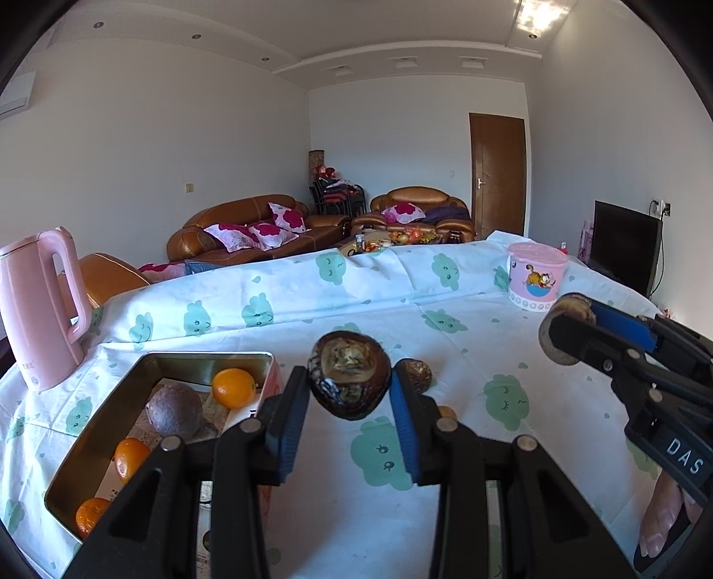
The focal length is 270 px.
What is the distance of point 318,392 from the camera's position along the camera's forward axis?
4.29 inches

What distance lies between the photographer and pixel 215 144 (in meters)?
2.348

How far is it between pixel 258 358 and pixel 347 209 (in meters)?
3.774

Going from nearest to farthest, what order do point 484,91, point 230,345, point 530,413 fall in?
1. point 530,413
2. point 230,345
3. point 484,91

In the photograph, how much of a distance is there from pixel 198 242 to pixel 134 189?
808 millimetres

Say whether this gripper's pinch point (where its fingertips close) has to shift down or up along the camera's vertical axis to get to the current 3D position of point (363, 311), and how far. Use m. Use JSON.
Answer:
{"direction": "up", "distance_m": 0.026}

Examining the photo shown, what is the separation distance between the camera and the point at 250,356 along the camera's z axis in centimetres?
21.8

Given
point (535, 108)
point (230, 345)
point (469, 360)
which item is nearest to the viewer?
point (469, 360)

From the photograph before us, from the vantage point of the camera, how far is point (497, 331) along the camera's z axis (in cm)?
30.4

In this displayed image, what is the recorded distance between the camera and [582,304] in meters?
0.104

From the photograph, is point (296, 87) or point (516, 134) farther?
point (296, 87)

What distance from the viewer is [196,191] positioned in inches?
89.29

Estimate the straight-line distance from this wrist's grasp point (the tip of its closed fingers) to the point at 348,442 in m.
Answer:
0.087

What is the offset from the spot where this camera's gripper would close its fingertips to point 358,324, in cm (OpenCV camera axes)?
(1.2, -1.0, 21.0)

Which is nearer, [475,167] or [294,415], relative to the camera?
[294,415]

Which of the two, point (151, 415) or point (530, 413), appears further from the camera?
point (530, 413)

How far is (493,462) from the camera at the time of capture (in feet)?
0.202

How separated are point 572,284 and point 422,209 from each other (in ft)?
10.923

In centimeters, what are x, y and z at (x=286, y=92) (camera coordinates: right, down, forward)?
(-95.6, -327.6, 318.2)

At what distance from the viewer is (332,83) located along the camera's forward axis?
345.1 cm

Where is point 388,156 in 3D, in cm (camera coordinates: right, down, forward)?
(61.7, -229.4, 373.0)

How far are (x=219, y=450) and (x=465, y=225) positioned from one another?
10.985 ft

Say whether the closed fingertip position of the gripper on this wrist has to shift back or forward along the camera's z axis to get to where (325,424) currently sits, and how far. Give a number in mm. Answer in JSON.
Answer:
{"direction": "forward", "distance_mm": 72}

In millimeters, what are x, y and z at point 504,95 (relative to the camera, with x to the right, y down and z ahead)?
(2365, -3182, 2687)

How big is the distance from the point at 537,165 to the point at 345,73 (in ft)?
10.424

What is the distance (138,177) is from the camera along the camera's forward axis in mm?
1624

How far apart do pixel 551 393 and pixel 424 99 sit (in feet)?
14.737
